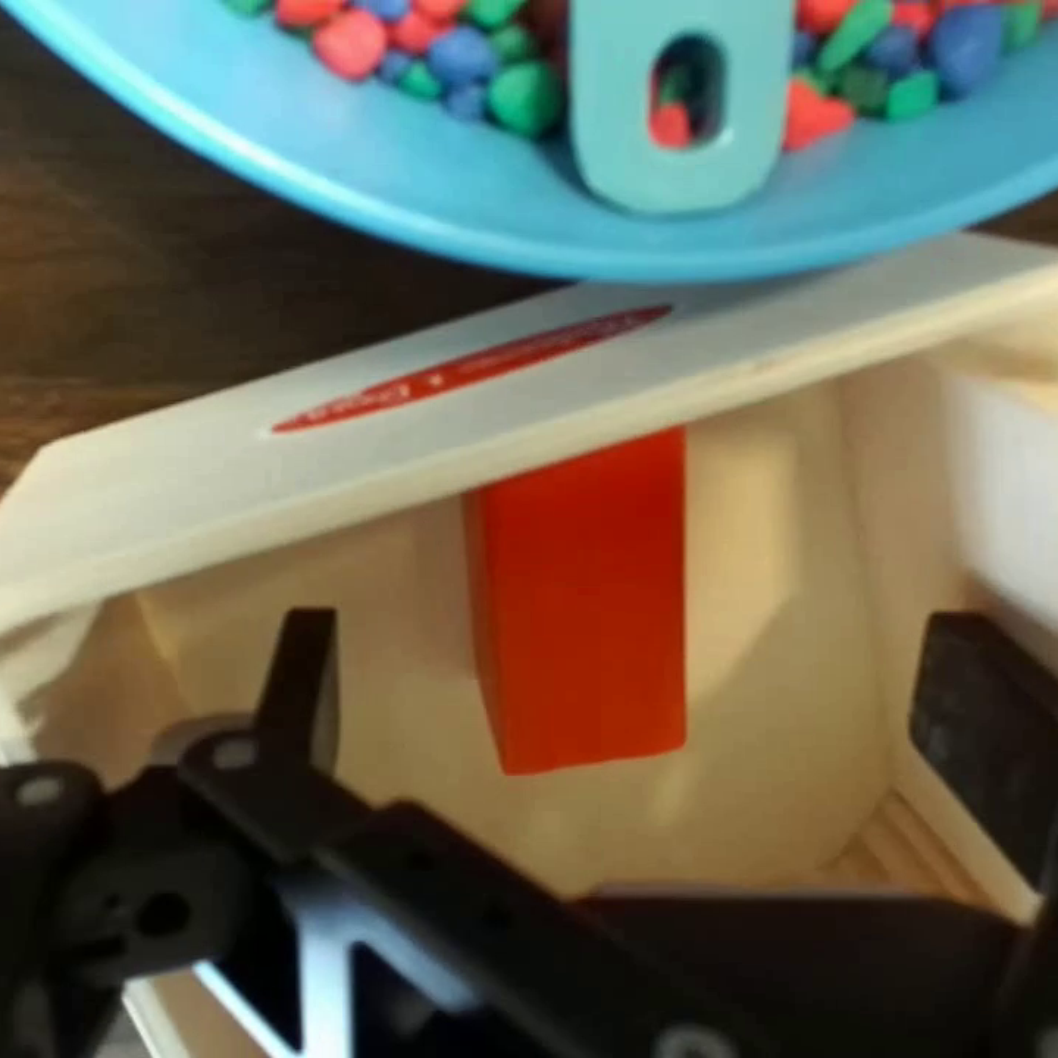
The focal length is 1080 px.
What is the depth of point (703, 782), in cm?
20.4
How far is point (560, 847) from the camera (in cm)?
20.7
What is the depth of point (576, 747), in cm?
16.6
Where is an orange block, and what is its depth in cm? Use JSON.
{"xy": [591, 601], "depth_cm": 15.6}
